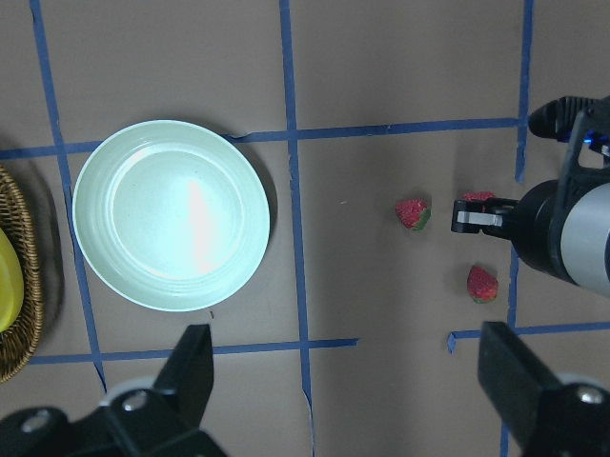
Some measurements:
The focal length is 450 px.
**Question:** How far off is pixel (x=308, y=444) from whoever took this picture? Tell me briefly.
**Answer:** The depth is 21.3 inches.

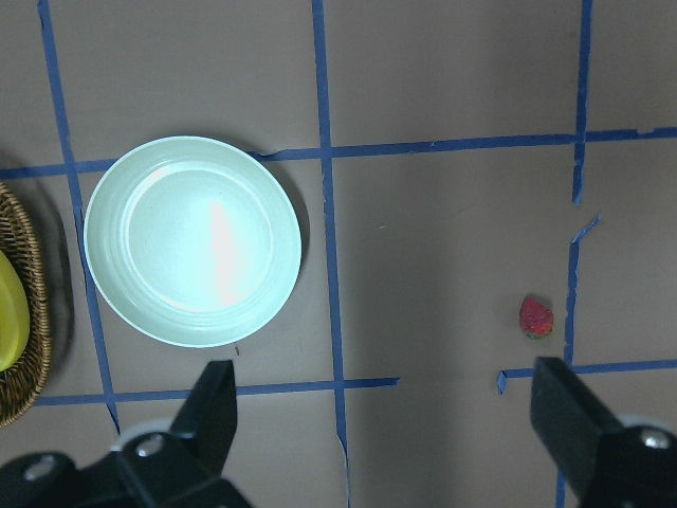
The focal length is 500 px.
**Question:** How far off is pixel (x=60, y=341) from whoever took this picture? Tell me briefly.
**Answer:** The depth is 19.6 inches.

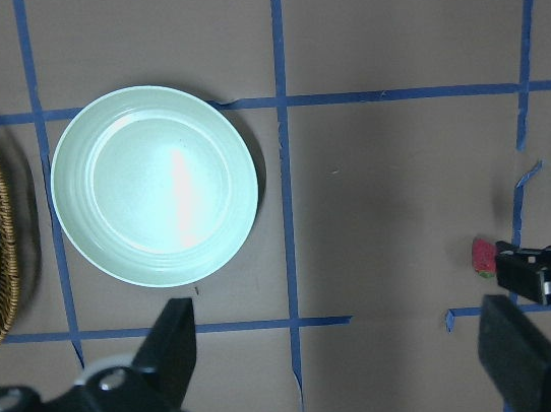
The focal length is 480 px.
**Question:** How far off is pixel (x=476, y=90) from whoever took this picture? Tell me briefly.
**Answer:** The depth is 17.8 inches.

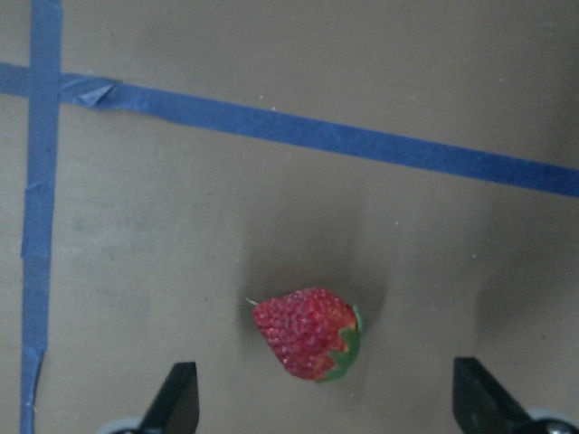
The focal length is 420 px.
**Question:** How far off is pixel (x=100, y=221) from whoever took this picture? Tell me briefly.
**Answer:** The depth is 6.0 inches.

